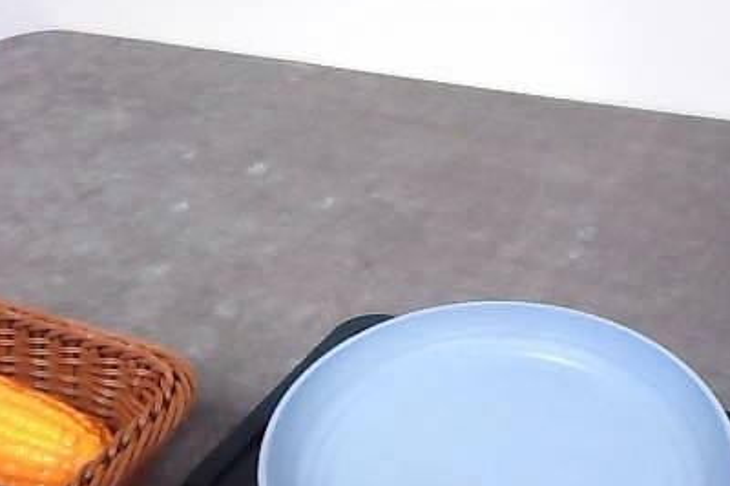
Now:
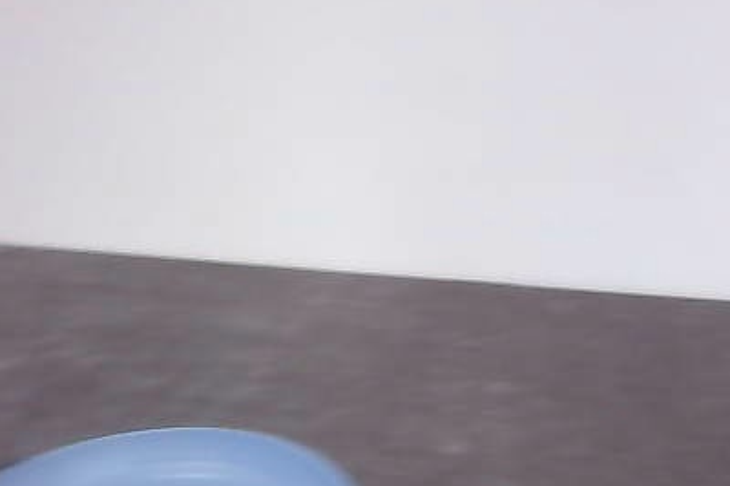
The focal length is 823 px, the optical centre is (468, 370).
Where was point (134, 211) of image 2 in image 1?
[442, 32]
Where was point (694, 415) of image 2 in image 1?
out of view
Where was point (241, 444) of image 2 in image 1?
[591, 331]
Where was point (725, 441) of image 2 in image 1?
out of view
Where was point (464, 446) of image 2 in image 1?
out of view
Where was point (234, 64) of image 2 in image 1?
out of view
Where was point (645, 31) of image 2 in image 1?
out of view
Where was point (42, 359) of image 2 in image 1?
[365, 200]
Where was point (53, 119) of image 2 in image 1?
out of view
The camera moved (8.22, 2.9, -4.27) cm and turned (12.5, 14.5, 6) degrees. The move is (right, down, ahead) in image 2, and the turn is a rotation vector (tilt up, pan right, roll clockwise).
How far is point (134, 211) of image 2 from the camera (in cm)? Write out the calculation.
In image 1: (442, 32)
Lens distortion: small
With the camera's turn undone = (442, 32) rotated by (-12.5, -14.5, -6) degrees = (209, 233)
Disparity in x = 209 - 134 = 75 px
Pixels from centre = 209 - 468 = -259 px
Depth = (focal length * move right - pixels from centre * move ahead) / disparity = (823 * 8.22 - (-259) * (-4.27)) / 75 = (6765.06 - 1105.93) / 75 = 5659.13 / 75 = 75.5 cm
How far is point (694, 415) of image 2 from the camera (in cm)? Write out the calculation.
In image 1: out of view, so can't triangulate
Depth ≈ 54.8 cm
